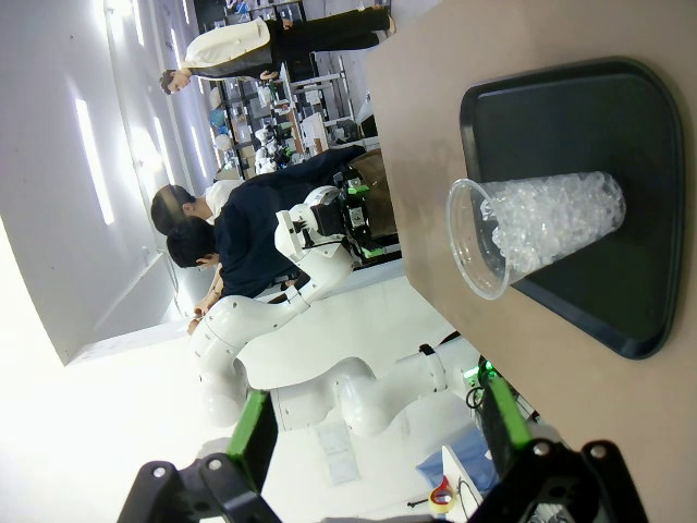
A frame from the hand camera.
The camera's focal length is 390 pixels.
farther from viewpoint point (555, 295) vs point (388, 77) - point (388, 77)
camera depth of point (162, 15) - 17.0 feet
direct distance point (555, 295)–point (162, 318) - 12.8 feet
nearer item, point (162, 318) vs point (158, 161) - point (162, 318)
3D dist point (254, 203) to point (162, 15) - 21.0 feet
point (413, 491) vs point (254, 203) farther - point (413, 491)
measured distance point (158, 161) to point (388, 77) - 14.7 feet
